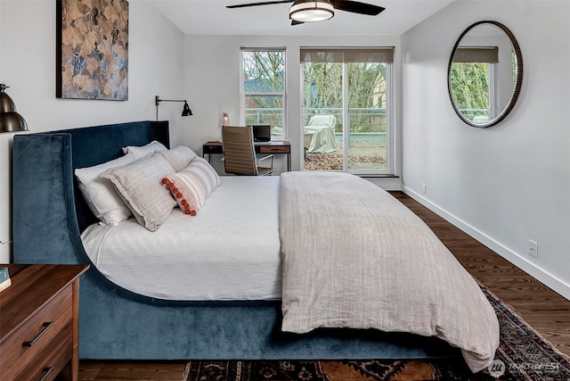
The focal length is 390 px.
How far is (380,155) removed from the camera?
20.2 feet

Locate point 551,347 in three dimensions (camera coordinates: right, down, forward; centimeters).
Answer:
(134, 79, 194)

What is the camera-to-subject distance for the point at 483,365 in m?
1.60

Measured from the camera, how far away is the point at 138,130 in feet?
10.4

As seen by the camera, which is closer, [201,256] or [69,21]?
[201,256]

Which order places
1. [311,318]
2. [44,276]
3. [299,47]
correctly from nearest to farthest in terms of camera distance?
[44,276] < [311,318] < [299,47]

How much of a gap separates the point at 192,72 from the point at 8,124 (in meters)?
4.58

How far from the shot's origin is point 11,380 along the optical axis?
1039 mm

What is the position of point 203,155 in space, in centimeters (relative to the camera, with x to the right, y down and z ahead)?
(-119, -51, 565)

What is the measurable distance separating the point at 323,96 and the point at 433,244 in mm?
4559

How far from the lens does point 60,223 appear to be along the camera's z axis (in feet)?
5.57

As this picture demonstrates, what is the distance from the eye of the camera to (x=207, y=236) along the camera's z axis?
1.80 meters

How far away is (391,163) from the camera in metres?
6.15

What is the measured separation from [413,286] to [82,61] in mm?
2305

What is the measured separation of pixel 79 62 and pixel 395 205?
2085 mm

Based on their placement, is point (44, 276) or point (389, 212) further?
point (389, 212)

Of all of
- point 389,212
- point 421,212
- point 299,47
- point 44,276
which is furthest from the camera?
point 299,47

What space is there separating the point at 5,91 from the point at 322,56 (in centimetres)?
471

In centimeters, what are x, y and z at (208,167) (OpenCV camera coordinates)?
(-60, -18, 305)

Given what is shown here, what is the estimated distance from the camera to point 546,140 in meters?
2.71

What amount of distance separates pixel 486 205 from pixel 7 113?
3609mm

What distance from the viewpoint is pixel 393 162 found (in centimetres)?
611
